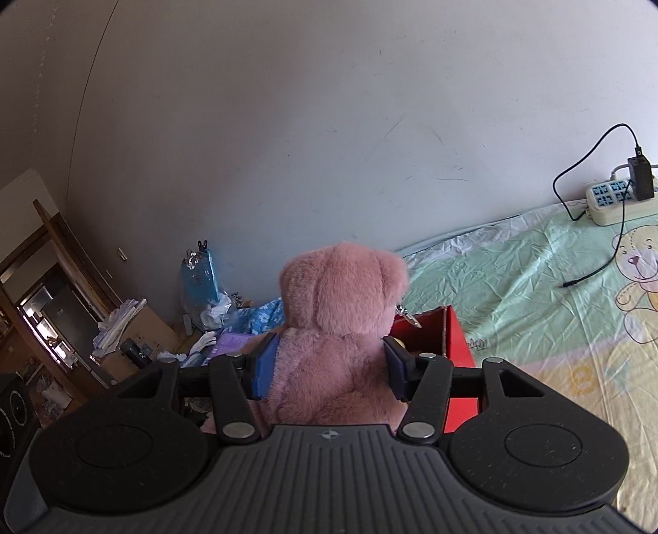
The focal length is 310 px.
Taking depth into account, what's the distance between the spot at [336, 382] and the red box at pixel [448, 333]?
170 mm.
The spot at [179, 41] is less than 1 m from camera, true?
Yes.
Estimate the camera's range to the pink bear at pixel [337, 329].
128 mm.
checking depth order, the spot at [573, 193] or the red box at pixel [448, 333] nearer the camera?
The red box at pixel [448, 333].
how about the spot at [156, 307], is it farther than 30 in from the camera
Yes.
